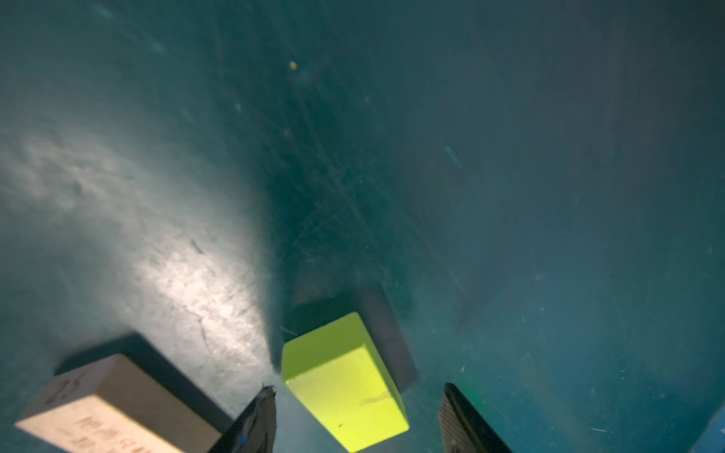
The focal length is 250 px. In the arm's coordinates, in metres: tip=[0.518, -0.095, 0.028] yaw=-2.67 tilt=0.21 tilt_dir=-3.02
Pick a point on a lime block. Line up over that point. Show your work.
Lime block: pixel (344, 384)
Spot straight below the gripper: (360, 378)
Offset right in the picture ≈ -0.007 m
Offset up in the picture ≈ 0.011 m, ignoring height (the point only appears below the landing spot because of the viewpoint)
Picture right, in the arm's axes = (cos(yaw), sin(yaw)) = (cos(-2.67), sin(-2.67)) = (-0.891, -0.454)
Picture up, in the arm's axes = (-sin(yaw), cos(yaw)) = (0.454, -0.891)
Move = offset right × picture right + offset up × picture up = -0.007 × (-0.891, -0.454) + 0.011 × (0.454, -0.891) = (0.011, -0.007) m
Target = tip + move = (0.518, -0.095) + (0.011, -0.007) = (0.529, -0.102) m
Length of the move = √(0.011² + (-0.007)²) = 0.013 m
Lined up to begin with (within 0.02 m)? 0.013 < 0.02, so yes
